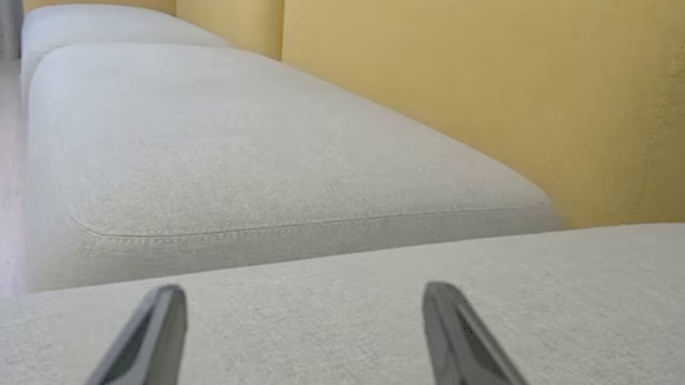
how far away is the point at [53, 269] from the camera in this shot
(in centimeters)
50.1 cm
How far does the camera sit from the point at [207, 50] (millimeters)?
1353 mm
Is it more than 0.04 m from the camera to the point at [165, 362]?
yes
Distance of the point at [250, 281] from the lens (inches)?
13.5 in
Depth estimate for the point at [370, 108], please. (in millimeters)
956 mm
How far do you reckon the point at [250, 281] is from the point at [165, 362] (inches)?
10.4 in
